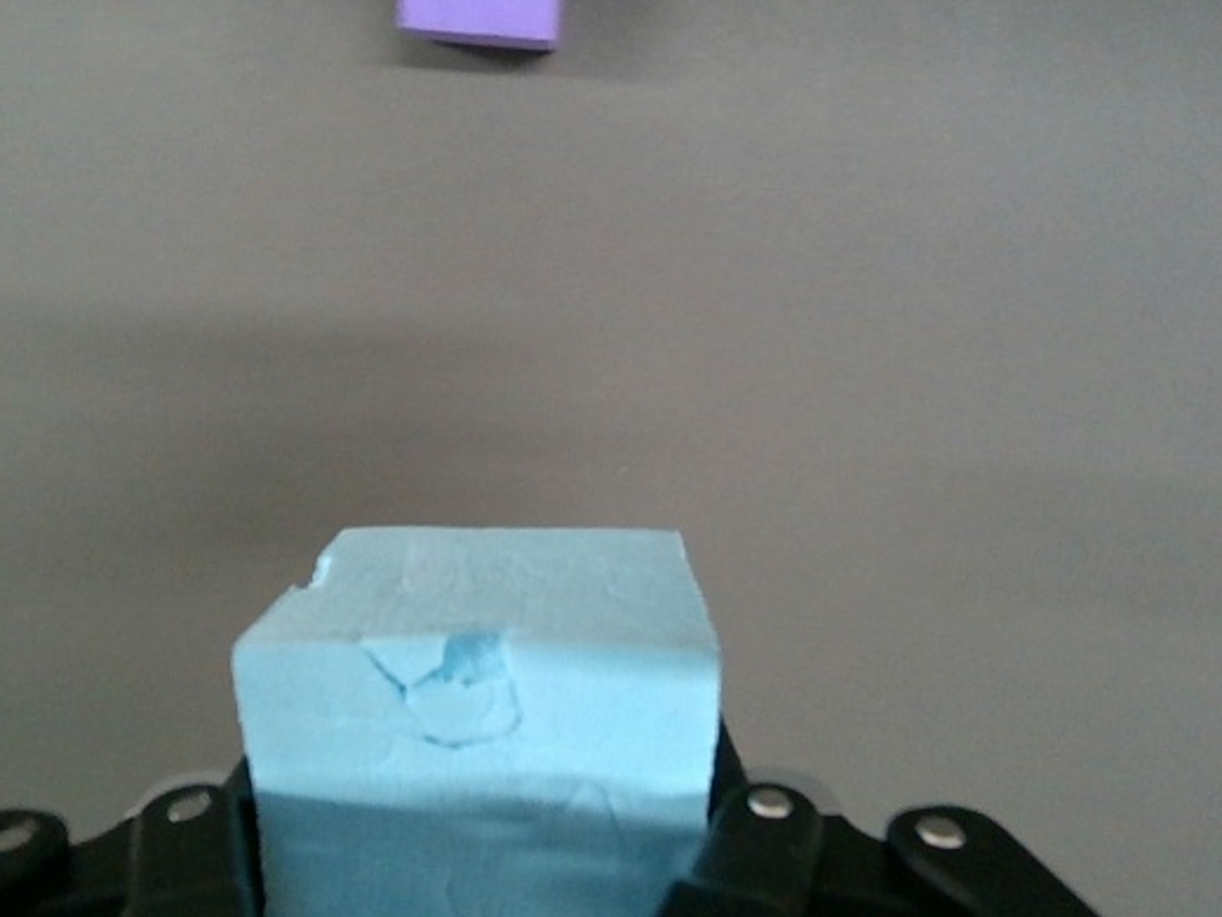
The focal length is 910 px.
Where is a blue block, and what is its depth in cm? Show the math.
Position in the image: (482, 706)
Endpoints: (247, 750), (713, 750)
Apparent size = 713 − 247 = 466 px
True size ≈ 5.9 cm
Distance from the camera = focal length × true size ÷ apparent size = 910 × 5.9 ÷ 466 = 11.5 cm
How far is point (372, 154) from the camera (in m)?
0.434
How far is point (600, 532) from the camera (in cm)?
17.0
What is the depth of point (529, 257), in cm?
44.5
